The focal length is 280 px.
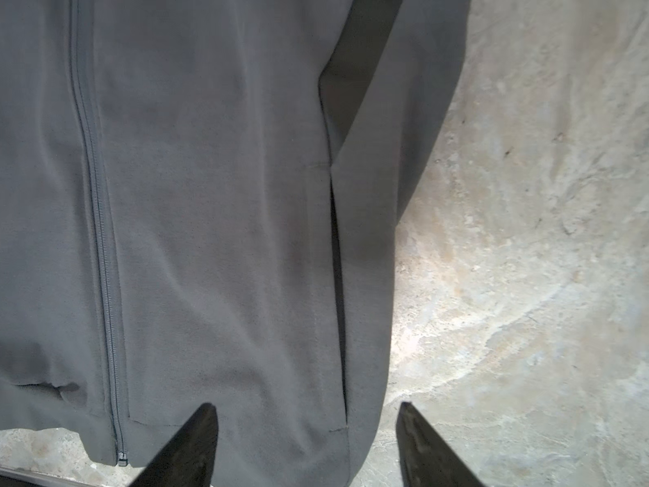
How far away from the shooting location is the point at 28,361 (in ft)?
0.736

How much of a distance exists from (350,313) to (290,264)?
0.047 meters

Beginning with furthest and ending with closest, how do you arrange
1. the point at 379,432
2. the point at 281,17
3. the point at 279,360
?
the point at 379,432 > the point at 279,360 > the point at 281,17

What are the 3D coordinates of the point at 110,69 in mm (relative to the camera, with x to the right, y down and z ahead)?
(-132, -100, 164)

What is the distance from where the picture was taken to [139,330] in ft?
0.618

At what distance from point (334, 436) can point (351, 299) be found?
89 millimetres

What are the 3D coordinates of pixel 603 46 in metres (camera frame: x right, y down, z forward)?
(0.131, -0.087, 0.148)

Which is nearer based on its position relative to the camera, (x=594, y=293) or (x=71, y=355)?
(x=594, y=293)

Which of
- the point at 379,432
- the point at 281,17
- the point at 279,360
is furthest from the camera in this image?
the point at 379,432

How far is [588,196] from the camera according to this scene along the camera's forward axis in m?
0.158

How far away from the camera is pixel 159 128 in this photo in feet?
0.544

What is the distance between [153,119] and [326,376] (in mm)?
185

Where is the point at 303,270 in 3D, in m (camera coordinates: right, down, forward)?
(-0.014, 0.016, 0.167)

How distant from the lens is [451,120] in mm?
162

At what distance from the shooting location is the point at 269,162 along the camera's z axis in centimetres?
15.5

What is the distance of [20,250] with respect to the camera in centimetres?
19.8

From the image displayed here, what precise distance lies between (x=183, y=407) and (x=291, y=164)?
0.181m

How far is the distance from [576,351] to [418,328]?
86mm

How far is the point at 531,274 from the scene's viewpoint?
16.8 centimetres

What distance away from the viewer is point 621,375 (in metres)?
0.168

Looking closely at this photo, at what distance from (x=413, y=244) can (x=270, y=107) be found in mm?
112

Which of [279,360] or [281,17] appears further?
[279,360]

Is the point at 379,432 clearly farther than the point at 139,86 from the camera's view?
Yes
